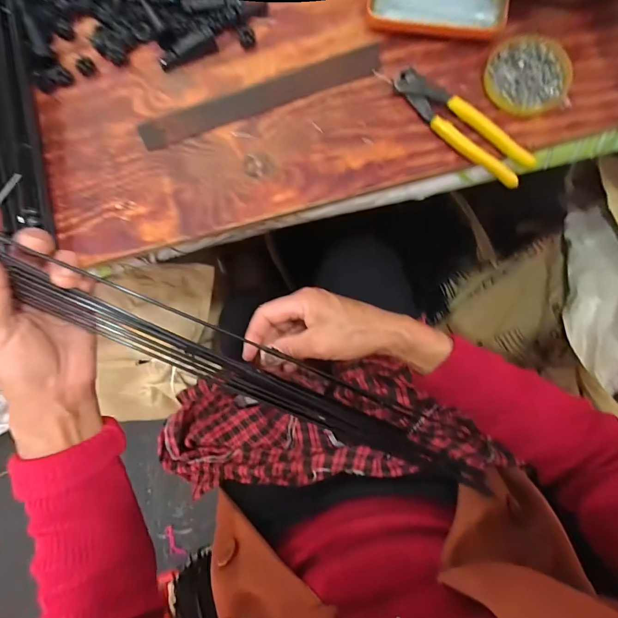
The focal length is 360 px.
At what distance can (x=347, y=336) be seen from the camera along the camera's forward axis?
308mm

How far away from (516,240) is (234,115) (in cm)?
77.3

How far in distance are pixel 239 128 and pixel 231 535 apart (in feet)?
1.544

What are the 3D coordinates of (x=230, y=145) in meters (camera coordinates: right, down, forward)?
(-0.085, -0.176, 0.383)

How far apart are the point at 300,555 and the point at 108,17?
617 millimetres

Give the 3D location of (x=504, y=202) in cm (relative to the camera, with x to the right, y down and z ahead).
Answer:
(50.5, -27.6, 92.2)

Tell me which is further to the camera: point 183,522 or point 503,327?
point 183,522

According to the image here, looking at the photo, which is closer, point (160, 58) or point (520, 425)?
point (520, 425)

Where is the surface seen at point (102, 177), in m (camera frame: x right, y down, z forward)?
(-0.222, -0.142, 0.384)

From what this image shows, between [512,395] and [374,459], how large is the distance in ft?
0.596

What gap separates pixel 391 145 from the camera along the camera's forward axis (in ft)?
1.228

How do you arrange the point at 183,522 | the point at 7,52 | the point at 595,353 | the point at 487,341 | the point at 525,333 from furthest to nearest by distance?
the point at 183,522 → the point at 487,341 → the point at 525,333 → the point at 595,353 → the point at 7,52

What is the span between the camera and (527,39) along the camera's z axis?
0.381 meters

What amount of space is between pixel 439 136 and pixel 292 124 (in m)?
0.155

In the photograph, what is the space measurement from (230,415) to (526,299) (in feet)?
2.408

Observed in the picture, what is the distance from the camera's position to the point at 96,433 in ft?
0.968

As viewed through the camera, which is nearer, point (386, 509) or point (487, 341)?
point (386, 509)

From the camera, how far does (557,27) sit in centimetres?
39.3

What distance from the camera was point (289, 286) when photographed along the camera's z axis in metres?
1.077

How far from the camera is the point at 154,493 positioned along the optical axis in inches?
42.48

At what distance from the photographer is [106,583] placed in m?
0.283

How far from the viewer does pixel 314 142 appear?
0.380m

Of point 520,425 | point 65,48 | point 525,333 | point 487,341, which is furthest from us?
point 487,341
